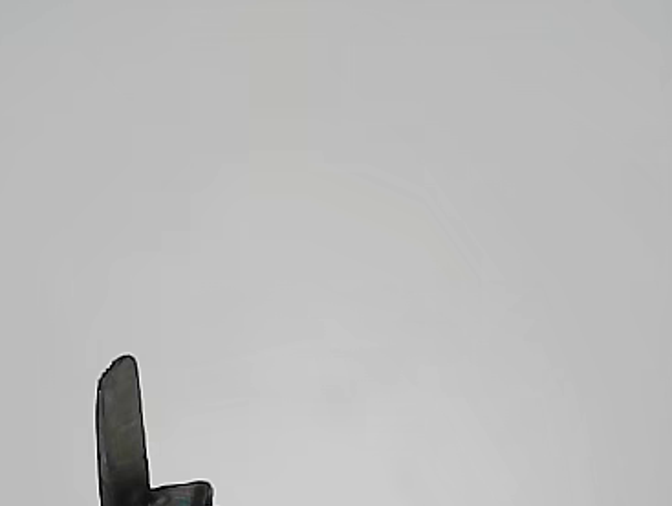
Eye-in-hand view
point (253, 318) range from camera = 31 cm.
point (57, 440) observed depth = 29 cm.
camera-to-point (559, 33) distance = 34 cm.
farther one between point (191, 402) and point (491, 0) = Point (491, 0).
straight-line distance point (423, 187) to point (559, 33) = 6 cm.
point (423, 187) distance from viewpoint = 32 cm.
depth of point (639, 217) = 32 cm.
